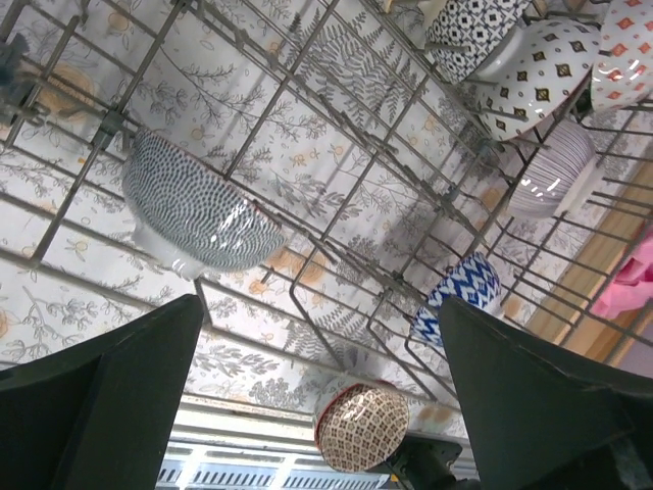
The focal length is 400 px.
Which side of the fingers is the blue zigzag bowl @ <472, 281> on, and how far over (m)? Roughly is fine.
0.14 m right
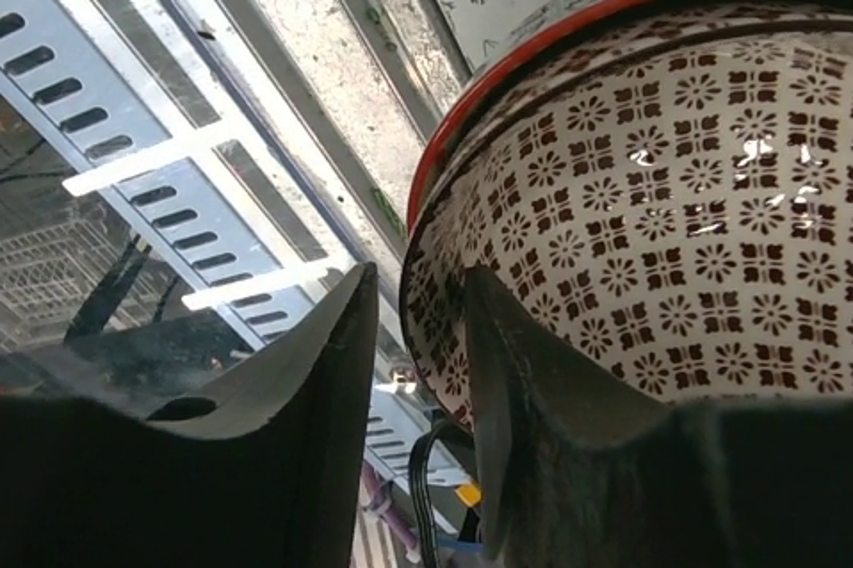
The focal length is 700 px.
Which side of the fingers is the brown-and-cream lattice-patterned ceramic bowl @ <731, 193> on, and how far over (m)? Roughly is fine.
0.07 m right
